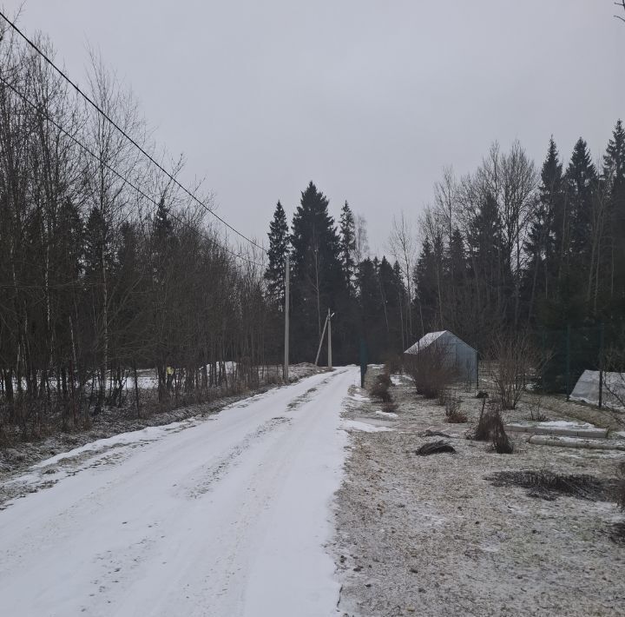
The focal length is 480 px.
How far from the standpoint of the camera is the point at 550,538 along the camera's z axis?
173 inches

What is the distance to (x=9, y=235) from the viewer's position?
8.42m

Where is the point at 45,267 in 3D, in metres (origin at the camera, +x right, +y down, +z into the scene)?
(-5.21, -0.80, 9.38)

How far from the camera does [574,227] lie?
41031 mm

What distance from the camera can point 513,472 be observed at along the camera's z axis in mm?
6809

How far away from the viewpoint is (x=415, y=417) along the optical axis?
13078 mm

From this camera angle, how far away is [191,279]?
634 inches

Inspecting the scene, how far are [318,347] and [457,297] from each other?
2489cm

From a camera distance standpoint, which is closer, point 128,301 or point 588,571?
point 588,571

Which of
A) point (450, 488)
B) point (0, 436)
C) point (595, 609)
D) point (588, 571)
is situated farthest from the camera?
point (0, 436)

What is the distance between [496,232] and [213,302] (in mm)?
29903

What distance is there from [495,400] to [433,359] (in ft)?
17.6

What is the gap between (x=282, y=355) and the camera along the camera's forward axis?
49.6 m

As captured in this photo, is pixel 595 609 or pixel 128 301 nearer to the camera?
pixel 595 609

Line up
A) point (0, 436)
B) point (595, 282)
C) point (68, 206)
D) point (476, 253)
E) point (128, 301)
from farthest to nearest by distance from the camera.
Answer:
point (476, 253), point (595, 282), point (128, 301), point (68, 206), point (0, 436)

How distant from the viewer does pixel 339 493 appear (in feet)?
18.4

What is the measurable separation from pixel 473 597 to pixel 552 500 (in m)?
2.80

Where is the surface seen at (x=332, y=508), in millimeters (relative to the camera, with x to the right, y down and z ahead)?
(214, 2099, 5043)

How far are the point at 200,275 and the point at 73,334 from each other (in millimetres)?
7356

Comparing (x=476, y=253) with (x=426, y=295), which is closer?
(x=476, y=253)

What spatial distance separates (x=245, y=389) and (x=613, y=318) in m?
14.6

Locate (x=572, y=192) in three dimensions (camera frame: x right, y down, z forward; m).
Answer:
(23.86, -10.64, 44.12)

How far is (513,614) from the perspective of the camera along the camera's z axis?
3070mm
